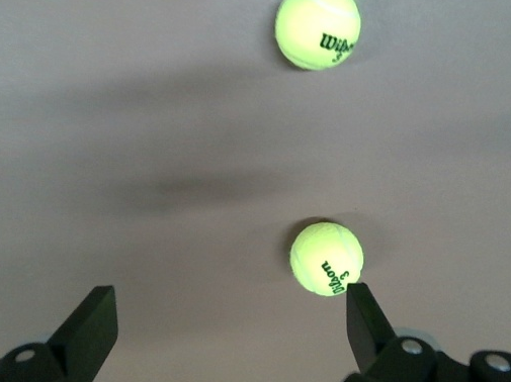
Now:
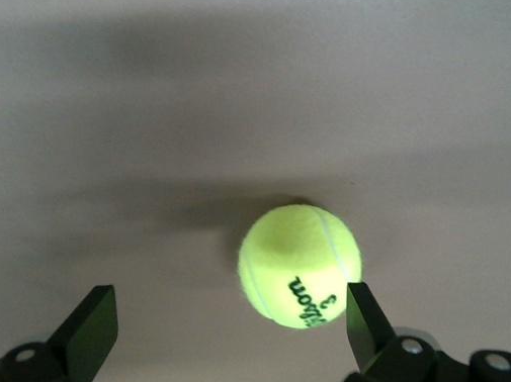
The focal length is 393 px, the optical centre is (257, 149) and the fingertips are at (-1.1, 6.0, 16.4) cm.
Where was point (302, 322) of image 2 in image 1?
[330, 289]
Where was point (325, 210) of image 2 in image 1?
[339, 225]
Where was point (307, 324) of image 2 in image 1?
[333, 291]
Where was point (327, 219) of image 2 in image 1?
[341, 229]
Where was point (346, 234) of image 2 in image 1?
[353, 238]
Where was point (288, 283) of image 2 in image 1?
[321, 264]
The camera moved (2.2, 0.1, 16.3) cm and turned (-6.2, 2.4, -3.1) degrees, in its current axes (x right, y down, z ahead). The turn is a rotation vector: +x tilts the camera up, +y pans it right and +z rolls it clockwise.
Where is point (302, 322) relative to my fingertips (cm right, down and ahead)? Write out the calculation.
In image 1: (330, 289)
Lens distortion: small
Without the rotation = (330, 289) rotated by (6.2, -2.4, 3.1) degrees = (305, 245)
Disparity in y = 245 - 322 = -77 px
Pixels from centre = 245 - 149 = 96 px
Depth = (focal length * move down - pixels from centre * move ahead) / disparity = (393 * 0.1 - 96 * 16.3) / (-77) = (39.3 - 1564.8) / (-77) = -1525.5 / (-77) = 19.8 cm
Right of the camera = (x - centre x) * depth / focal length = (302 - 257) * 19.8 / 393 = 2.3 cm
Down from the camera = (y - centre y) * depth / focal length = (322 - 149) * 19.8 / 393 = 8.7 cm
Offset = (right, down, depth) - fingertips = (2.3, 8.7, 19.8) - (-1.1, 6.0, 16.4) = (3.4, 2.7, 3.4) cm
If I closed now, would that point be between the fingertips? no
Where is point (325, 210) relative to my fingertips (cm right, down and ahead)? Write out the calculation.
In image 1: (339, 225)
Lens distortion: small
Without the rotation = (339, 225) rotated by (6.2, -2.4, 3.1) degrees = (318, 185)
Disparity in y = 185 - 210 = -25 px
Pixels from centre = 185 - 149 = 36 px
Depth = (focal length * move down - pixels from centre * move ahead) / disparity = (393 * 0.1 - 36 * 16.3) / (-25) = (39.3 - 586.8) / (-25) = -547.5 / (-25) = 21.9 cm
Right of the camera = (x - centre x) * depth / focal length = (325 - 257) * 21.9 / 393 = 3.8 cm
Down from the camera = (y - centre y) * depth / focal length = (210 - 149) * 21.9 / 393 = 3.4 cm
Offset = (right, down, depth) - fingertips = (3.8, 3.4, 21.9) - (-1.1, 6.0, 16.4) = (4.9, -2.6, 5.5) cm
If I closed now, would that point be between the fingertips? no
